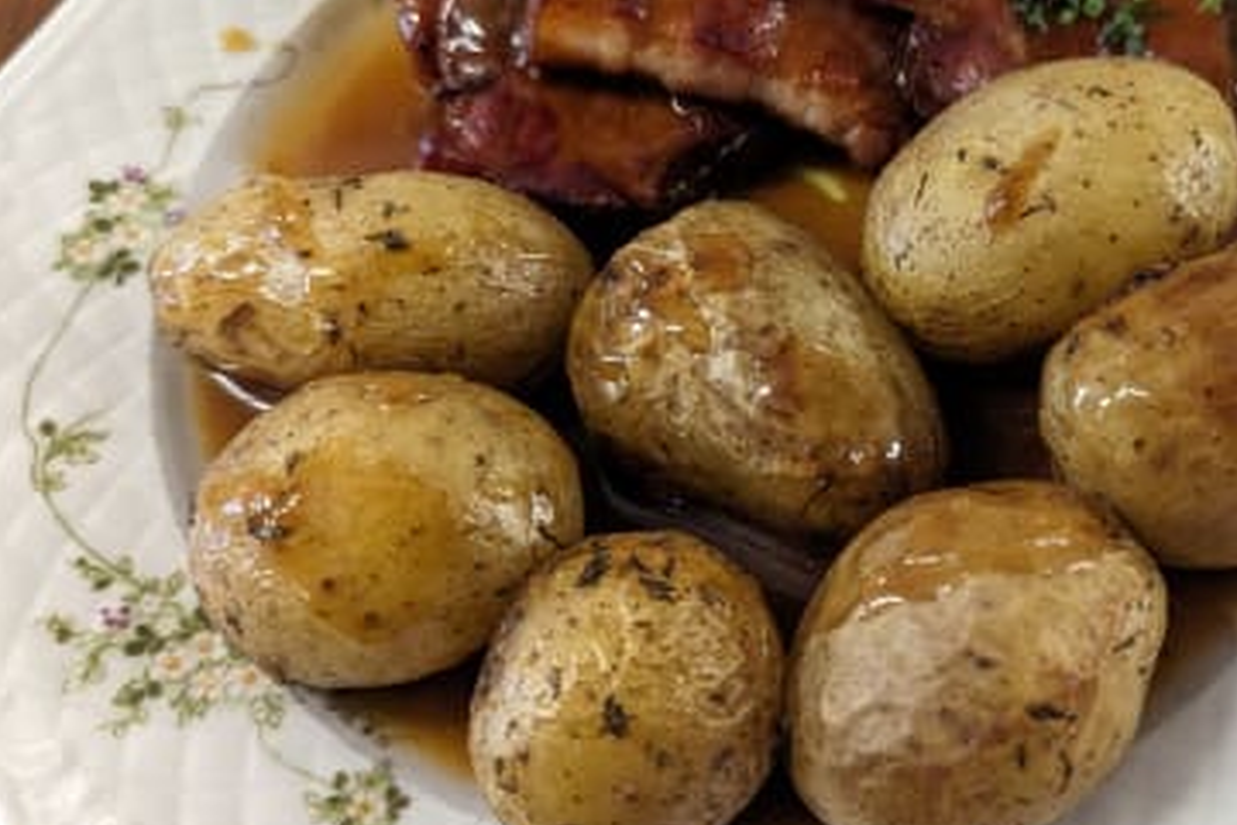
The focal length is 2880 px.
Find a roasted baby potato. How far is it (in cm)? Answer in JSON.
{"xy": [369, 280], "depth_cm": 41.8}
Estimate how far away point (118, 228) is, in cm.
45.6
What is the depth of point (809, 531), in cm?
41.0
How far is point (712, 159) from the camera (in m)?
0.470
